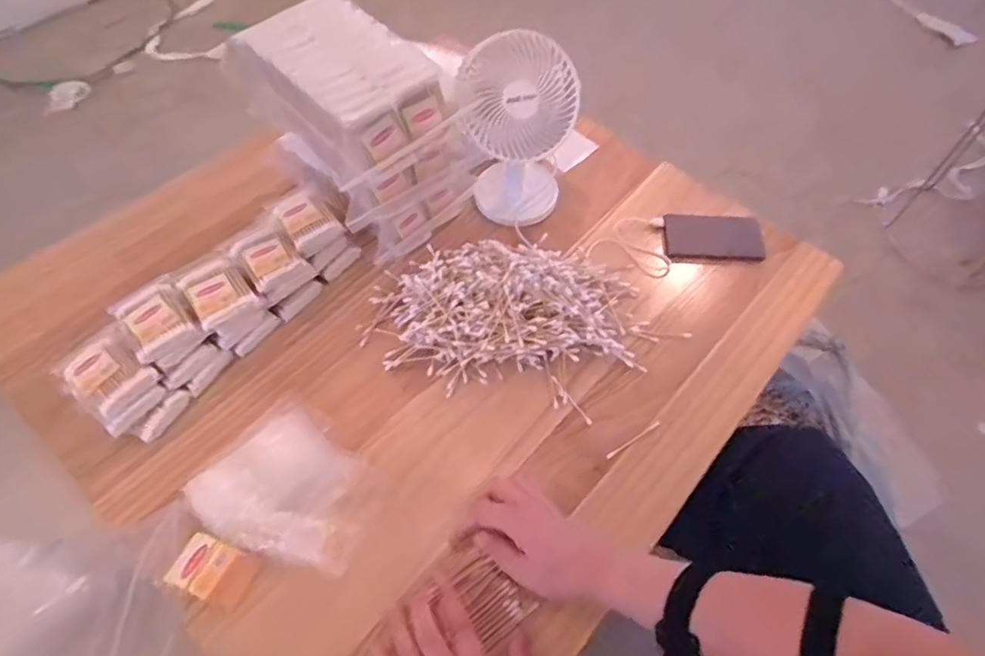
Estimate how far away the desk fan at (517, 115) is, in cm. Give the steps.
Endpoints: (503, 31), (541, 222)
Physical span: about 24.0 cm
Span in pixels = sqrt((541 - 503)^2 + (222 - 31)^2) = 195 px
Focal length: about 570 px
Depth = focal length * physical span / span in pixels = 570 * 24.0 / 195 = 70.2 cm
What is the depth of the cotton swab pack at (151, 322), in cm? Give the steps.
Endpoints: (136, 290), (180, 360)
Physical span: about 8.6 cm
Span in pixels = sqrt((180 - 136)^2 + (360 - 290)^2) = 83 px
Depth = focal length * physical span / span in pixels = 570 * 8.6 / 83 = 59.1 cm
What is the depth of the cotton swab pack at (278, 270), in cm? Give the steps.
Endpoints: (247, 231), (292, 294)
Physical span: about 8.8 cm
Span in pixels = sqrt((292 - 247)^2 + (294 - 231)^2) = 77 px
Depth = focal length * physical span / span in pixels = 570 * 8.8 / 77 = 65.1 cm
